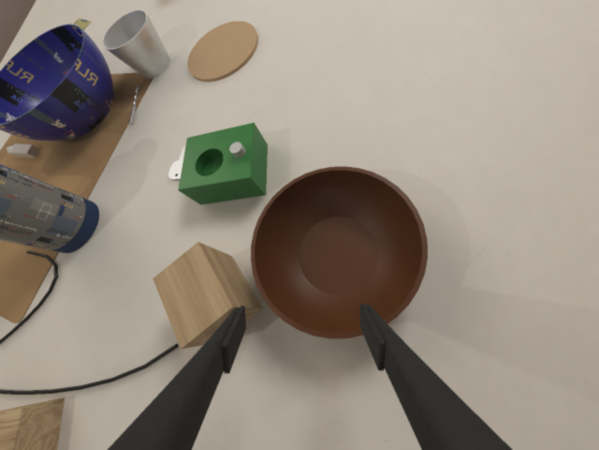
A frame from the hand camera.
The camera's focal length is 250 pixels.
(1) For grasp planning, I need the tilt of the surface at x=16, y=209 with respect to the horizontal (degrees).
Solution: 90 degrees.
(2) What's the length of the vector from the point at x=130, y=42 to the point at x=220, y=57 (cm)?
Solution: 10.3 cm.
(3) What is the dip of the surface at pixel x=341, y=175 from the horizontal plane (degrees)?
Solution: 74 degrees.
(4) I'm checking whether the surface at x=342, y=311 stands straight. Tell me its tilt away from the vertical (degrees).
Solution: 45 degrees.
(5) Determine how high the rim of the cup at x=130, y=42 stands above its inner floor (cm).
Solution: 4.7 cm.
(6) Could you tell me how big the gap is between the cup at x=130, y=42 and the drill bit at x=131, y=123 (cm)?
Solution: 1.6 cm.
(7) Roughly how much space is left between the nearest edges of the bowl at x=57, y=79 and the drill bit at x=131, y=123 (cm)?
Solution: 2.9 cm.
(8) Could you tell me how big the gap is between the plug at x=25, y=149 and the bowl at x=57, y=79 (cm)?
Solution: 2.3 cm.
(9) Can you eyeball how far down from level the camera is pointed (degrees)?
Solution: 65 degrees.
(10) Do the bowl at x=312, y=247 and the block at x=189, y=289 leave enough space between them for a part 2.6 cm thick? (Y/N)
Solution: N.
